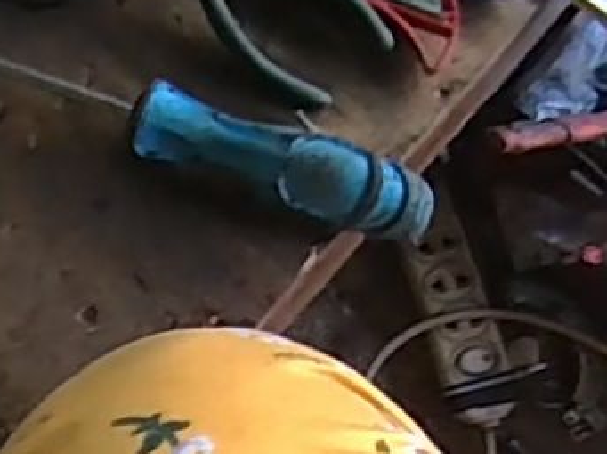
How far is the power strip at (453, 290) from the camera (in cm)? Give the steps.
Edge pixels: (435, 180), (509, 412)
True span ≈ 16.4 cm
Span in pixels = √((509 − 435)² + (412 − 180)²) = 244 px
Focal length ≈ 1000 px
Distance = focal length × true span / span in pixels = 1000 × 16.4 / 244 = 67.2 cm
